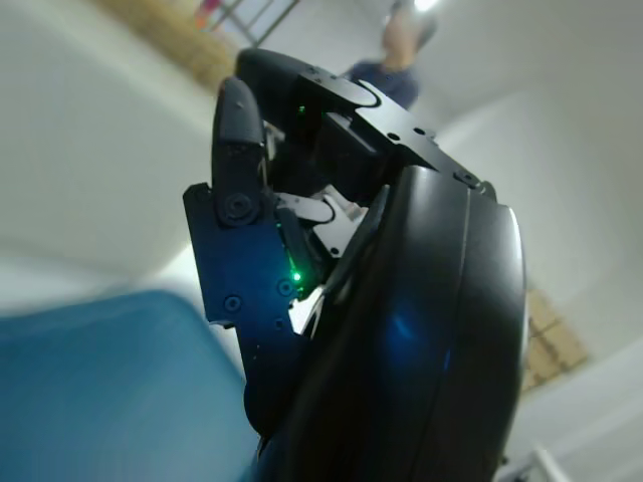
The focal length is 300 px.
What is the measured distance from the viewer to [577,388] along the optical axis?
301.5 cm

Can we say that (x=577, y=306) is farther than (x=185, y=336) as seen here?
Yes

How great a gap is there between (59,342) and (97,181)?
112mm

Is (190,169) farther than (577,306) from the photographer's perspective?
No

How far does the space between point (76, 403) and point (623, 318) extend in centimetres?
417.2

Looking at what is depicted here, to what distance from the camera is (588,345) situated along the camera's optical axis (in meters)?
2.984

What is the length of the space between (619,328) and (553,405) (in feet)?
3.335

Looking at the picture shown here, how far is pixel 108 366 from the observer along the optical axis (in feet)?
0.704

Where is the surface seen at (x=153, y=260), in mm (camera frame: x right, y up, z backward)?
(-125, -18, -236)

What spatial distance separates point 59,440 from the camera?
0.535ft

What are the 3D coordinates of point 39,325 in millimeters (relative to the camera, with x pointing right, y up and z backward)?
(-179, -58, -195)

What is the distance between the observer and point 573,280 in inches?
119.65

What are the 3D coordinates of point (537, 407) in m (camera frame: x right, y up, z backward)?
(2.390, -1.813, -3.185)

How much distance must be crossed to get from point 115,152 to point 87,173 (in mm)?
21

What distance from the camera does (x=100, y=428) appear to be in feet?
0.605

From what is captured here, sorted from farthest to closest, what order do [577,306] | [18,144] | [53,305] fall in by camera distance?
[577,306], [53,305], [18,144]

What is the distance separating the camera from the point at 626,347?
2817 millimetres

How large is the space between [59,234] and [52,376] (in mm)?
88

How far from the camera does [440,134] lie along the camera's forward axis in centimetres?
322.0

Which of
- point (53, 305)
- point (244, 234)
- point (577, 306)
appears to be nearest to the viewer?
point (244, 234)

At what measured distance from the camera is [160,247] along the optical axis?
0.231 m

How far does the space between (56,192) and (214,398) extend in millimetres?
200

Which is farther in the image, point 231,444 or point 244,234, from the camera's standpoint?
point 231,444
